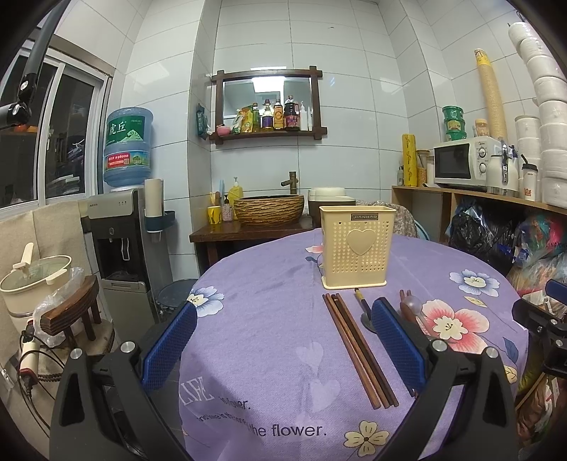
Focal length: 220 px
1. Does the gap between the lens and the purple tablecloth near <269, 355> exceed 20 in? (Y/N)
N
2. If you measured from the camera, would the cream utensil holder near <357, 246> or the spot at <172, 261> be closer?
the cream utensil holder near <357, 246>
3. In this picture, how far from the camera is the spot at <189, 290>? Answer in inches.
about 37 in
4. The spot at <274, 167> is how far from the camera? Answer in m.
about 1.38 m
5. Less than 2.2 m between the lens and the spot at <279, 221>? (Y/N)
Y
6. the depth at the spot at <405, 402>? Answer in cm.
about 15 cm
